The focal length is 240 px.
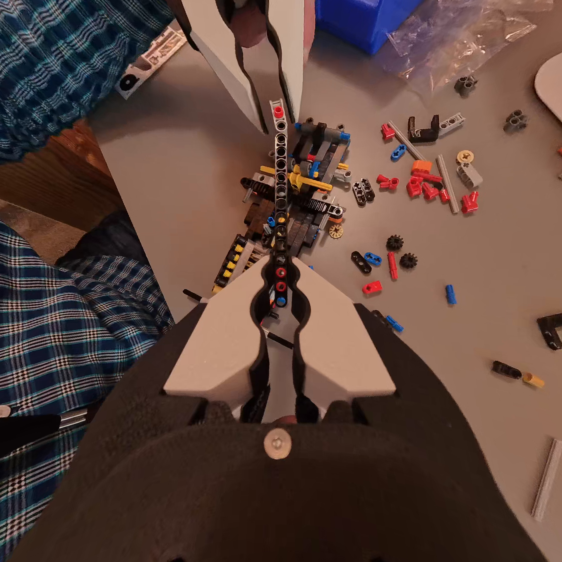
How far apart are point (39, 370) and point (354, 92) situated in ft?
1.21

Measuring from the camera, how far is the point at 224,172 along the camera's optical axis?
0.25m

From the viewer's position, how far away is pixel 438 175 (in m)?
0.21

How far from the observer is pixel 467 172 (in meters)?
0.20

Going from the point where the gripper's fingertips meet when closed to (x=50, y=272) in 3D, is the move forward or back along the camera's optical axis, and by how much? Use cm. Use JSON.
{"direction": "forward", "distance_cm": 7.8}

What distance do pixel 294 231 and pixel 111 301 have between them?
8.56 inches

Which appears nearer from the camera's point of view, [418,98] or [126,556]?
[126,556]

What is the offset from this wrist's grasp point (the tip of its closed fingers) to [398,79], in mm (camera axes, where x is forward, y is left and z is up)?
(84, -117, 187)

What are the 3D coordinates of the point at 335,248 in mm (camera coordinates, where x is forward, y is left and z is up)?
(220, -51, 30)

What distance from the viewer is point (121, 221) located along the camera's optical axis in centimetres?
38.9

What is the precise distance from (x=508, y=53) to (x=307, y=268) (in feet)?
1.00

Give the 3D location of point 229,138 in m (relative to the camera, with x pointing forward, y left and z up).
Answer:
(0.260, 0.057, 0.158)

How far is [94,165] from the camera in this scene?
512 mm

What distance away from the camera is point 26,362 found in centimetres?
17.4

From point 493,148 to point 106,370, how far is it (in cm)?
39.2

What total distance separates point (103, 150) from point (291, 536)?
390 mm

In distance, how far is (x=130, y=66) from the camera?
11.94 inches

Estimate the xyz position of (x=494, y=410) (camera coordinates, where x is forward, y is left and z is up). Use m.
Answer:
(0.177, -0.161, -0.098)

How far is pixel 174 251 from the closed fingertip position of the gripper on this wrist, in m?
0.15

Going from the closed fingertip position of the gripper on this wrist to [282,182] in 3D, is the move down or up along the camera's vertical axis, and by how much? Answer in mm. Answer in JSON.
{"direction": "up", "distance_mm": 43}

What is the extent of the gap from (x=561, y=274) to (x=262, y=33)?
0.979ft

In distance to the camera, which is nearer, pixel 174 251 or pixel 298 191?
pixel 298 191

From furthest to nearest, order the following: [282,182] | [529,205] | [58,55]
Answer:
[58,55] → [529,205] → [282,182]

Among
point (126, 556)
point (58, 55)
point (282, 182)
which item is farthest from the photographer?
point (58, 55)

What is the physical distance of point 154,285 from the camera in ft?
1.18

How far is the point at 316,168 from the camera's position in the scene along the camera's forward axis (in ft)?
0.68

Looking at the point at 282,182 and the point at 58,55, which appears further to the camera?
the point at 58,55
